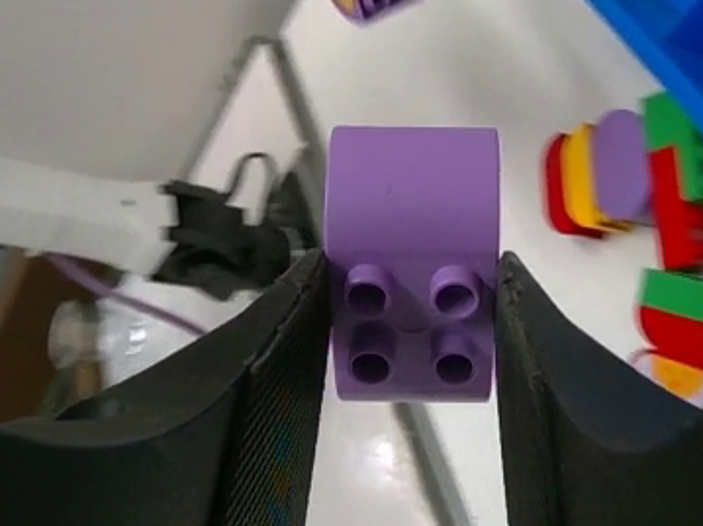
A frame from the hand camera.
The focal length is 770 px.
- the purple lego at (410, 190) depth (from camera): 137mm
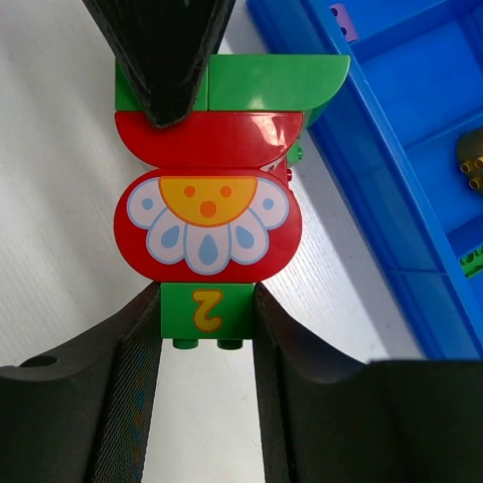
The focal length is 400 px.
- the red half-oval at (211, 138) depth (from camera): 130mm
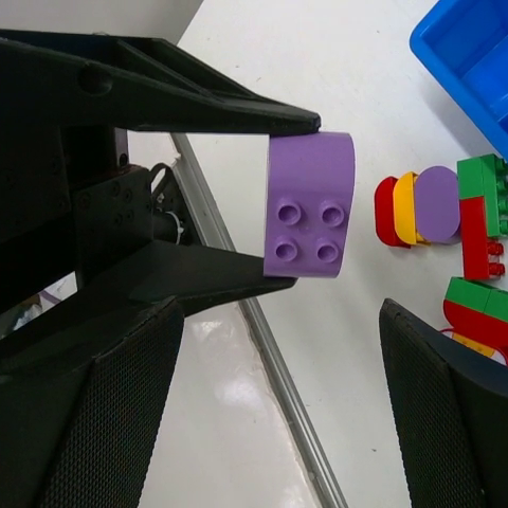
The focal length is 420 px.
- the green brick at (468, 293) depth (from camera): 321mm
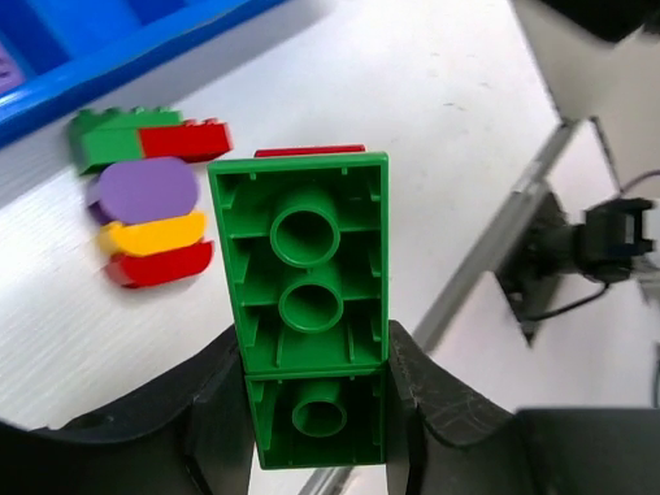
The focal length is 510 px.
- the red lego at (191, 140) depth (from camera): 334mm
